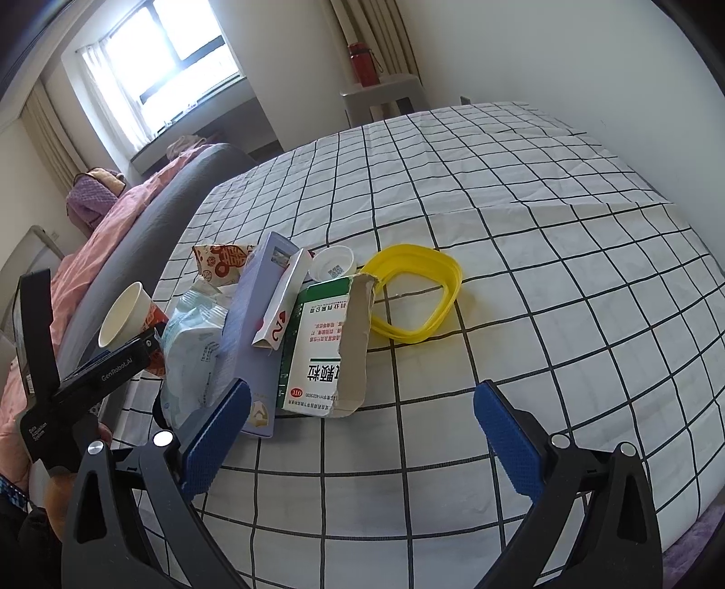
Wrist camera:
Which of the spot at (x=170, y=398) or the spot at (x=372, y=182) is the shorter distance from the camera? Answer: spot at (x=170, y=398)
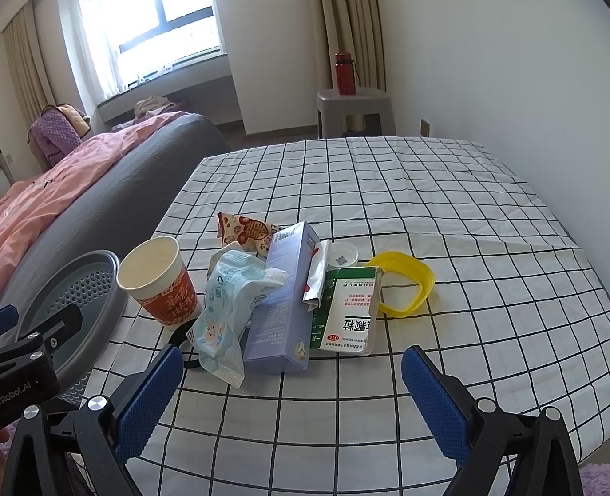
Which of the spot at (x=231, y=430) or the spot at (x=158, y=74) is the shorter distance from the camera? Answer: spot at (x=231, y=430)
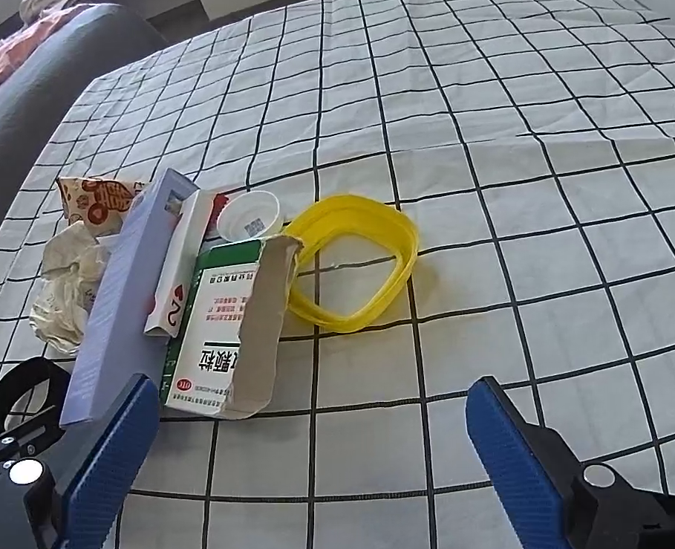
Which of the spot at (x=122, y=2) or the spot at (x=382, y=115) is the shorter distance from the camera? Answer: spot at (x=382, y=115)
